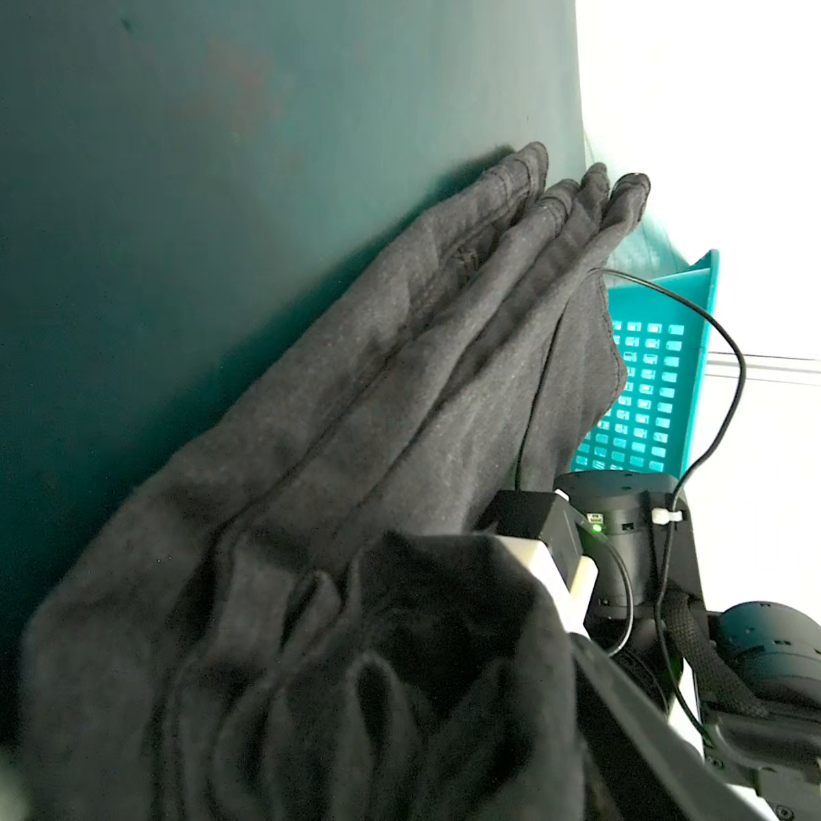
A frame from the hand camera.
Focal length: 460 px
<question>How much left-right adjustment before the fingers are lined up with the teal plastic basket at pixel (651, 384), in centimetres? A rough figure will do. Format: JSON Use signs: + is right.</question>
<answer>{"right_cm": 19}</answer>
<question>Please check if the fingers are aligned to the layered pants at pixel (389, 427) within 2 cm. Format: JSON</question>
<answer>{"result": false}</answer>
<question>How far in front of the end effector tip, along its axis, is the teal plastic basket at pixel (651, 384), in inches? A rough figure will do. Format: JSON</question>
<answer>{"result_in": 10}</answer>
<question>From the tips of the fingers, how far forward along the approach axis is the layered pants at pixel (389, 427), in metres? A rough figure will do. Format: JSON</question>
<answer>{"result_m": 0.04}</answer>
